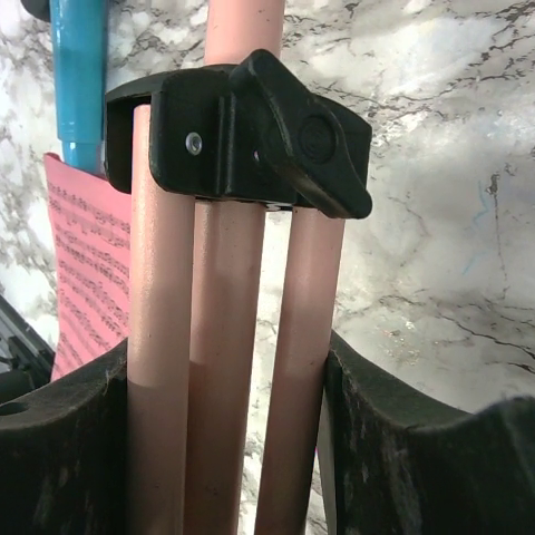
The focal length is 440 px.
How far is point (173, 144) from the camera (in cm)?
8.1
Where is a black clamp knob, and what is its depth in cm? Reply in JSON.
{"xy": [299, 125], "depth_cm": 8.2}
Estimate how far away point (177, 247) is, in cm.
8.7
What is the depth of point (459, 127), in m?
0.154
